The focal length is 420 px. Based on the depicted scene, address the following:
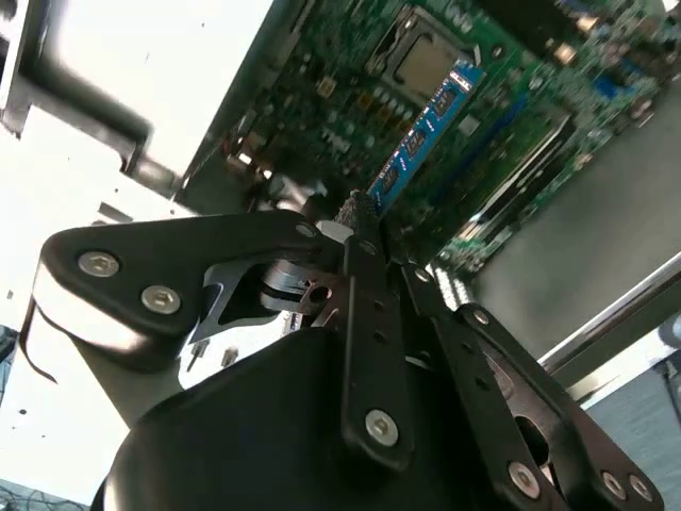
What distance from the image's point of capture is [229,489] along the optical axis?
0.06 metres

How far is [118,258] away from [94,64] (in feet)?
0.50

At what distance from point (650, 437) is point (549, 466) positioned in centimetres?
233.2

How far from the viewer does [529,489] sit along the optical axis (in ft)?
0.22

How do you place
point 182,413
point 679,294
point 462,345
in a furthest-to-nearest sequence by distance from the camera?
point 679,294 > point 462,345 > point 182,413

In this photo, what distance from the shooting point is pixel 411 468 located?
6.9 cm

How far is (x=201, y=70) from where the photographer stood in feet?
0.61

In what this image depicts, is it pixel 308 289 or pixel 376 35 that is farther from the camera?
pixel 376 35

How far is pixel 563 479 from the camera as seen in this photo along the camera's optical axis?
88mm

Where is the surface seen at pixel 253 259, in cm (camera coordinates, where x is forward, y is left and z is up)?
(10.0, 2.0, -0.2)

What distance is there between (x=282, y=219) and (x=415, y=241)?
0.814ft

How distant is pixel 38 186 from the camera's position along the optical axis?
0.693 feet

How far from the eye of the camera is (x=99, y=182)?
203 mm

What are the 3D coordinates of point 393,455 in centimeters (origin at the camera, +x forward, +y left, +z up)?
(6.3, -0.8, -3.0)

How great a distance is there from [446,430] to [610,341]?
0.695 feet

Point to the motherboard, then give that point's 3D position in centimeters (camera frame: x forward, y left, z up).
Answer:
(511, 97), at (32.1, -13.2, 11.9)

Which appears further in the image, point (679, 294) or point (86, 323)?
point (679, 294)

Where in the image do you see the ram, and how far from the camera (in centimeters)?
(426, 122), 14.9 centimeters

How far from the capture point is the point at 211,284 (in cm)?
9.3
